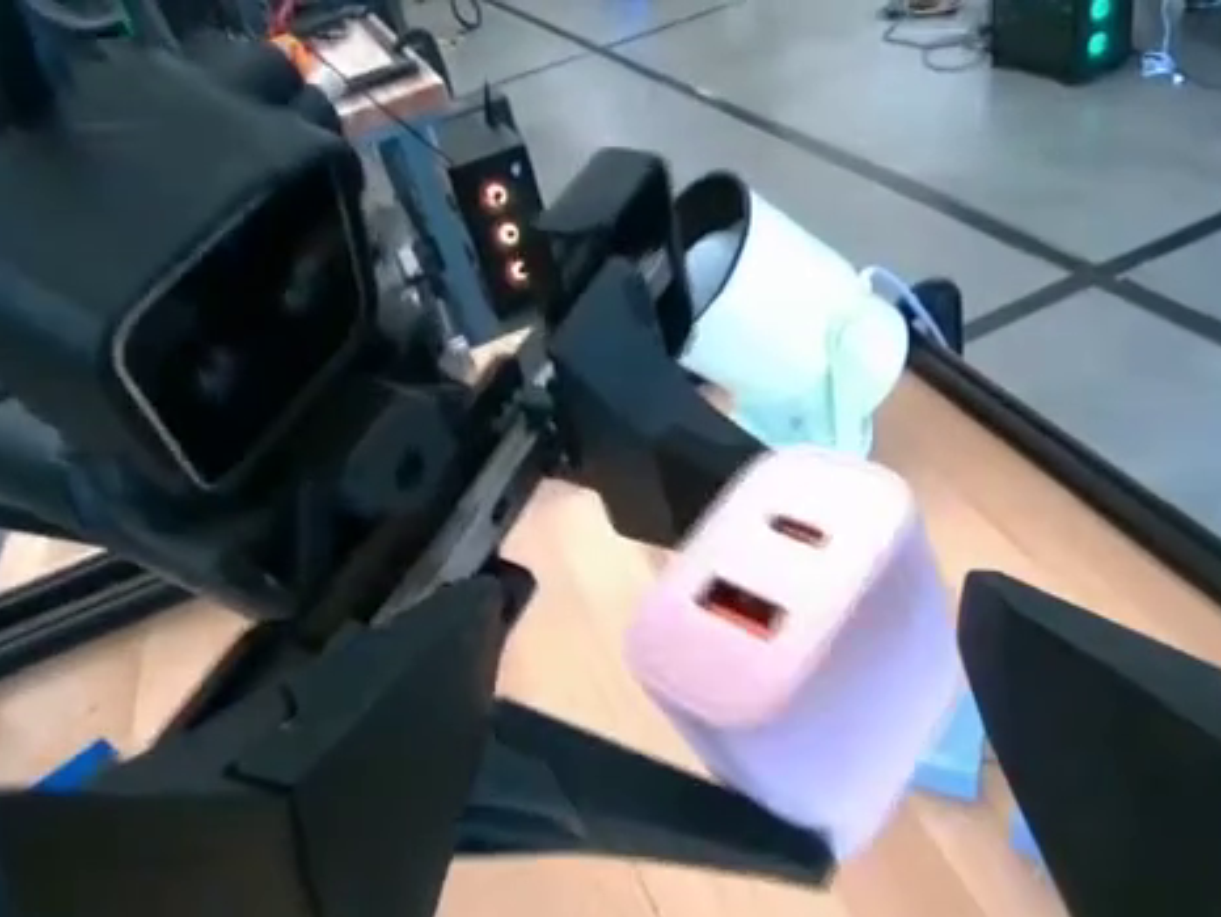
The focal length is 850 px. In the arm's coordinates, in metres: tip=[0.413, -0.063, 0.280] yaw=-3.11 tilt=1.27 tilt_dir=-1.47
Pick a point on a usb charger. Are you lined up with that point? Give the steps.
Usb charger: at (800, 643)
Where the gripper would land if it went straight down: (742, 610)
Error right in the image: about 0.007 m
Error up in the image: about -0.008 m
Image right, in the arm's axes = (cos(yaw), sin(yaw)) = (cos(-3.11), sin(-3.11)) = (-1.000, -0.032)
Image up, in the arm's axes = (-sin(yaw), cos(yaw)) = (0.032, -1.000)
Move = error right * image right + error up * image up = 0.007 * (-1.000, -0.032) + (-0.008) * (0.032, -1.000) = (-0.007, 0.008) m
Target = tip + move = (0.413, -0.063) + (-0.007, 0.008) = (0.406, -0.055) m
Distance to move = sqrt((-0.007)^2 + 0.008^2) = 0.011 m
Lined up (within 0.02 m)? 0.011 < 0.02, so yes
